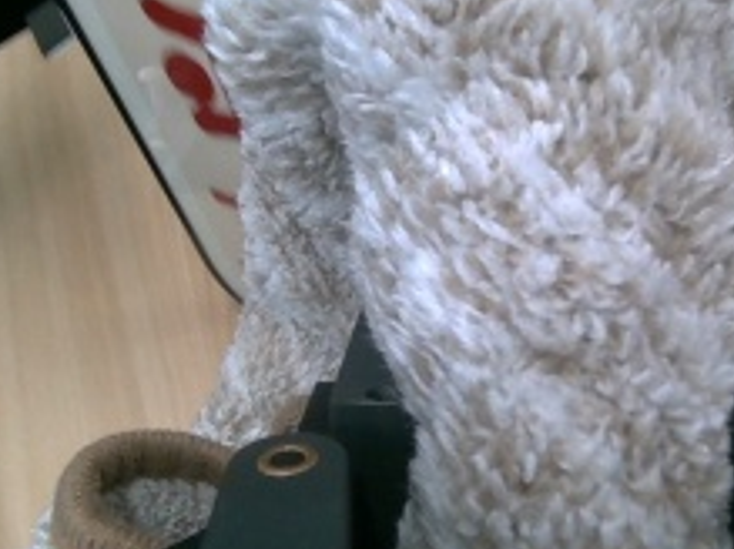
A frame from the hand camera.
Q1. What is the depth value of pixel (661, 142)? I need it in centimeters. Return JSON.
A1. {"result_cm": 6.8}

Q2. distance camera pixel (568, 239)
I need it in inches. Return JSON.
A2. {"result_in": 2.7}

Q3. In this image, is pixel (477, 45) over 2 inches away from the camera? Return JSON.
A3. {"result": true}

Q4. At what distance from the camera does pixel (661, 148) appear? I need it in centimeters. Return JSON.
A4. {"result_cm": 6.8}

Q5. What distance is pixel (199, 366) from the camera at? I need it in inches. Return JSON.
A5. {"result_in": 11.4}

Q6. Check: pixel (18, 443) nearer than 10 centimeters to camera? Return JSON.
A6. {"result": false}

